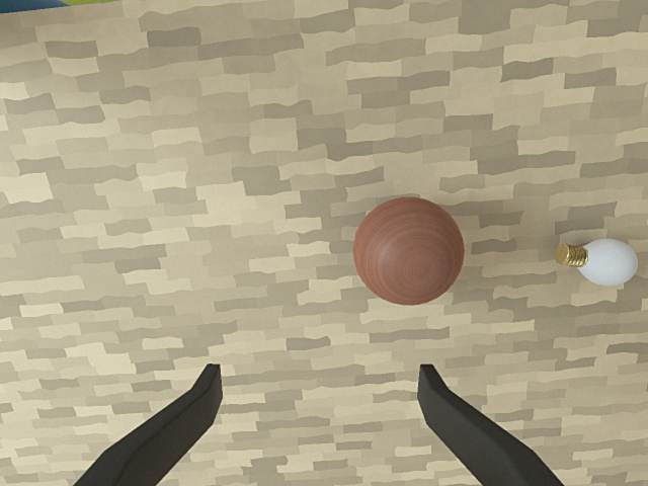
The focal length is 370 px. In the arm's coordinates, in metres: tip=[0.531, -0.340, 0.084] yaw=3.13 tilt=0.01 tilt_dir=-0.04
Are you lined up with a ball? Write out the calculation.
Ball: at (408, 251)
Where the gripper would land: (322, 290)
Error right in the image ≈ 0.046 m
Error up in the image ≈ 0.053 m
Image right, in the arm's axes = (cos(yaw), sin(yaw)) = (cos(3.13), sin(3.13)) = (-1.000, 0.012)
Image up, in the arm's axes = (-sin(yaw), cos(yaw)) = (-0.012, -1.000)
Move = error right × image right + error up × image up = 0.046 × (-1.000, 0.012) + 0.053 × (-0.012, -1.000) = (-0.047, -0.052) m
Goal = tip + move = (0.531, -0.340) + (-0.047, -0.052) = (0.484, -0.392) m
Distance to move = √((-0.047)² + (-0.052)²) = 0.070 m
Lined up (within 0.02 m)? 0.070 ≥ 0.02, so no
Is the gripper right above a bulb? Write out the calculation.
Bulb: at (600, 260)
Where the gripper would land: (322, 290)
Error right in the image ≈ 0.180 m
Error up in the image ≈ 0.034 m
Image right, in the arm's axes = (cos(yaw), sin(yaw)) = (cos(3.13), sin(3.13)) = (-1.000, 0.012)
Image up, in the arm's axes = (-sin(yaw), cos(yaw)) = (-0.012, -1.000)
Move = error right × image right + error up × image up = 0.180 × (-1.000, 0.012) + 0.034 × (-0.012, -1.000) = (-0.180, -0.032) m
Goal = tip + move = (0.531, -0.340) + (-0.180, -0.032) = (0.351, -0.372) m
Distance to move = √((-0.180)² + (-0.032)²) = 0.183 m
Lined up (within 0.02 m)? 0.183 ≥ 0.02, so no
